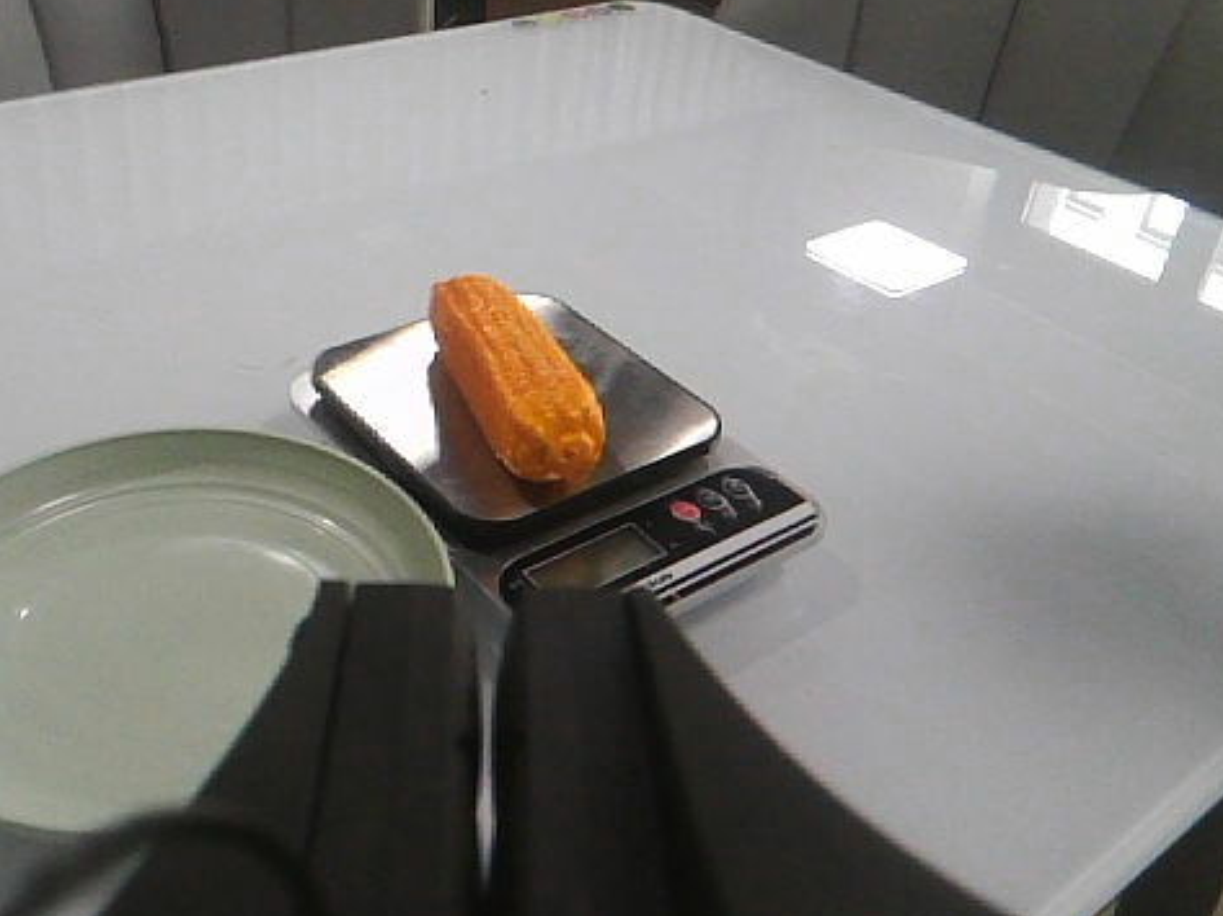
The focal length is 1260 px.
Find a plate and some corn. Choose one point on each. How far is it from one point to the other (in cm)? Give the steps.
Plate: pixel (73, 640), depth ≈ 44.7 cm
Corn: pixel (533, 407), depth ≈ 47.2 cm
Gap across the image ≈ 18.2 cm
Depth gap = 47.2 - 44.7 = 2.5 cm
Straight-line distance = √(gap across the image² + depth gap²) = √(18.2² + 2.5²) = 18.4 cm
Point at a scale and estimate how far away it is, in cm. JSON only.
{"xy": [678, 511], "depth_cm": 50.5}
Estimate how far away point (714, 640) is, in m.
0.481
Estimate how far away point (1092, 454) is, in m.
0.602
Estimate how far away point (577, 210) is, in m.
0.793
